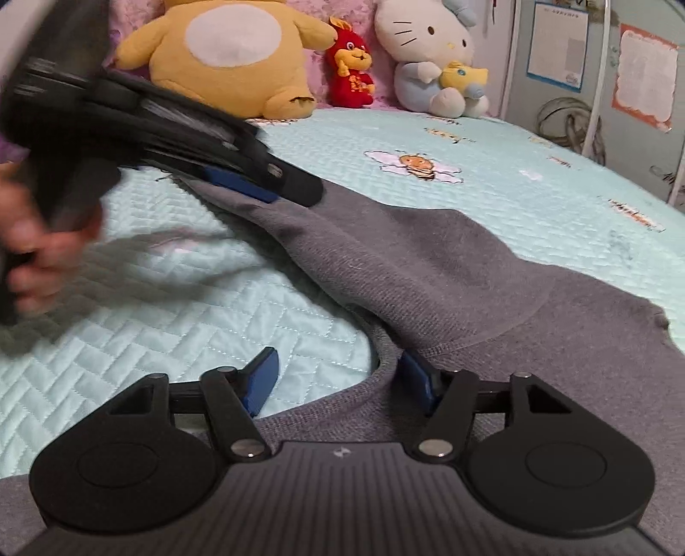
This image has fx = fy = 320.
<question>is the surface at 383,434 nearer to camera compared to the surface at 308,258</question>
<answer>Yes</answer>
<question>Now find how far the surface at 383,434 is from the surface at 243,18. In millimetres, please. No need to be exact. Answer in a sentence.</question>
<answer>The distance separating the surface at 243,18 and the surface at 383,434 is roughly 833 millimetres.</answer>
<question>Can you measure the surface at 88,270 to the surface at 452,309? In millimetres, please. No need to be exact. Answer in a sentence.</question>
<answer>The distance of the surface at 88,270 from the surface at 452,309 is about 257 millimetres.</answer>
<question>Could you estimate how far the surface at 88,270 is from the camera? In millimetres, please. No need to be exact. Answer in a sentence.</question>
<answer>Looking through the camera, the surface at 88,270 is about 186 millimetres away.</answer>
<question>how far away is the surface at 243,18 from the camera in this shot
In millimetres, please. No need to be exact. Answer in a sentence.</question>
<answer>In this image, the depth of the surface at 243,18 is roughly 531 millimetres.</answer>
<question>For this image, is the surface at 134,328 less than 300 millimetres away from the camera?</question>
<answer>Yes</answer>
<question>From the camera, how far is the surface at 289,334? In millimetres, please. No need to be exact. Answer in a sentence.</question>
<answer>Along the camera's viewing axis, the surface at 289,334 is 162 millimetres out.</answer>
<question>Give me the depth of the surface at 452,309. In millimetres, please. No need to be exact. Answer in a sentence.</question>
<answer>Relative to the camera, the surface at 452,309 sits at a depth of 167 millimetres.</answer>
